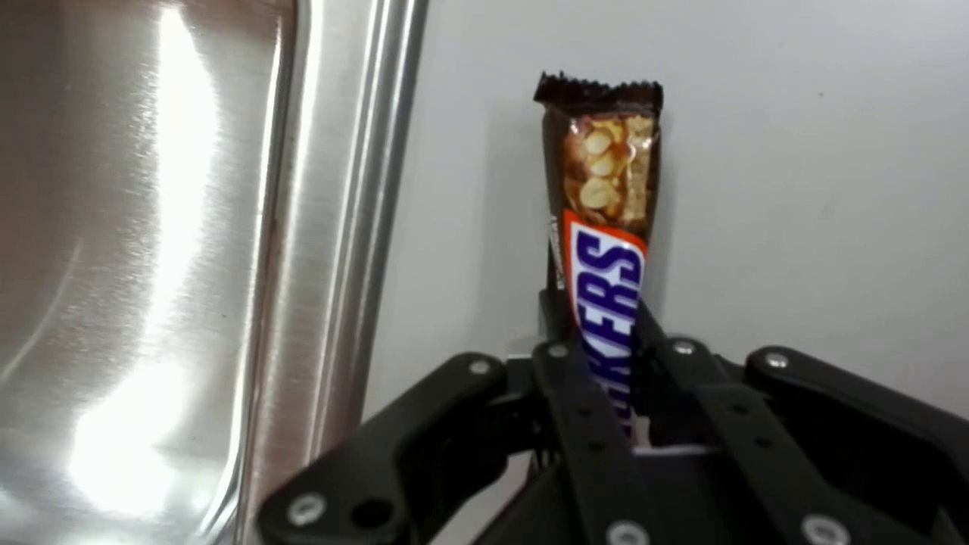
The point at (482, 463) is six centimetres above the table.
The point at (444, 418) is seven centimetres above the table.
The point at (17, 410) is zero centimetres above the table.
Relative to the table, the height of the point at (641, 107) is three centimetres.
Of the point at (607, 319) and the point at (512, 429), the point at (512, 429) is higher.
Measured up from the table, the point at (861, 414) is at seven centimetres.
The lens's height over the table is seventeen centimetres.
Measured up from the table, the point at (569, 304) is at three centimetres.
